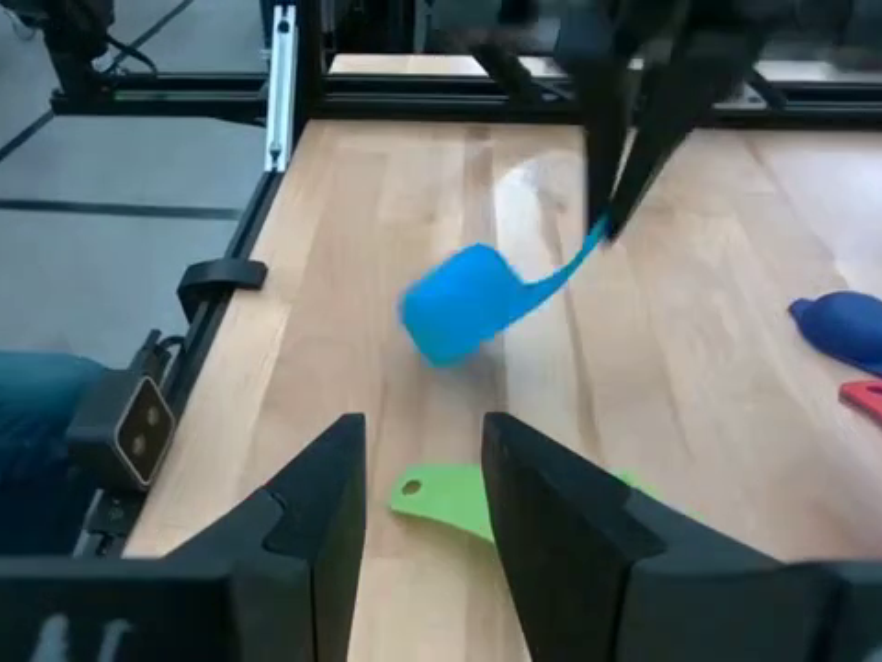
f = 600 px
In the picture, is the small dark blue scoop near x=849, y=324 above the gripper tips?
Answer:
Yes.
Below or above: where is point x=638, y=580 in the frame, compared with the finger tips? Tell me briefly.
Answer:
In the frame, point x=638, y=580 is below the finger tips.
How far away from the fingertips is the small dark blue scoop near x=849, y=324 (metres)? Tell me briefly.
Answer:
The gap is 0.363 metres.
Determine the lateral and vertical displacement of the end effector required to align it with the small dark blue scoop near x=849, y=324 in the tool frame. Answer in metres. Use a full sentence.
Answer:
It's 0.274 metres right and 0.061 metres down in the gripper's frame.
